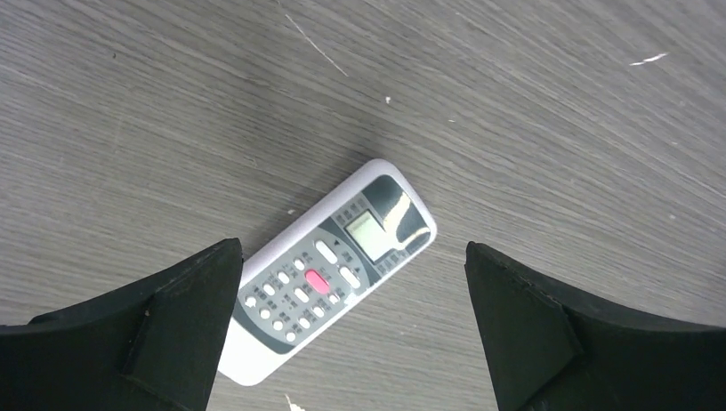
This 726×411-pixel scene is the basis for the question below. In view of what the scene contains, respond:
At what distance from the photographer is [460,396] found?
0.264m

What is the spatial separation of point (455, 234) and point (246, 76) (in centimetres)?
13.9

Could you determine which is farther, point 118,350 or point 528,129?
point 528,129

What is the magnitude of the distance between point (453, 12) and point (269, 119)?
0.334 feet

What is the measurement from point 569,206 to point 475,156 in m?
0.078

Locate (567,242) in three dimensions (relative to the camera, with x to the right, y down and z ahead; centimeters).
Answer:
(13.1, 2.4, 24.7)

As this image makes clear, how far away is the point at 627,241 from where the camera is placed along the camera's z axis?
26.1 centimetres

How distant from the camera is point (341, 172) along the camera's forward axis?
0.632 ft

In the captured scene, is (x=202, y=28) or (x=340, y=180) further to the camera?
(x=340, y=180)

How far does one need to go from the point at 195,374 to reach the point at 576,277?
0.243 meters

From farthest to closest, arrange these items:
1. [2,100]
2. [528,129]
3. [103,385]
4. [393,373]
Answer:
1. [393,373]
2. [528,129]
3. [2,100]
4. [103,385]

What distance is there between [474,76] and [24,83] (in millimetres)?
196

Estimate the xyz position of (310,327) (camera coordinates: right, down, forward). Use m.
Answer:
(-0.027, 0.063, 0.197)

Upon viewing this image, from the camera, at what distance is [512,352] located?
0.348 feet

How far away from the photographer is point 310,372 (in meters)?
0.225

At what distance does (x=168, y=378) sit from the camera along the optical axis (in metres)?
0.093

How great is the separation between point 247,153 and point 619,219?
0.238 m

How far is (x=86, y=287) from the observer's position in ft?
0.580

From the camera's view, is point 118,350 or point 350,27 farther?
point 350,27

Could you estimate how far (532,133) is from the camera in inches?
8.47

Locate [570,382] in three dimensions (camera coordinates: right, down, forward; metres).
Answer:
(0.042, 0.036, 0.077)

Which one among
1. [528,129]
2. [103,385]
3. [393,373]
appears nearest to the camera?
[103,385]

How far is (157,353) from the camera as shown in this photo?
0.088 meters
